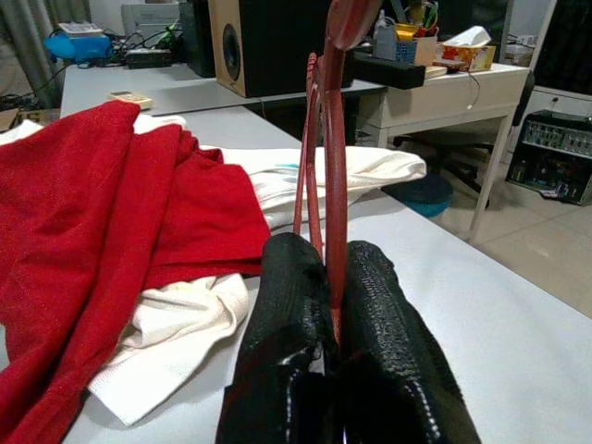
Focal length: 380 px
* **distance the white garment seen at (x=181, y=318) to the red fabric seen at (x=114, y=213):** 9.3 cm
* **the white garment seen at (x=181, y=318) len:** 10.3 cm
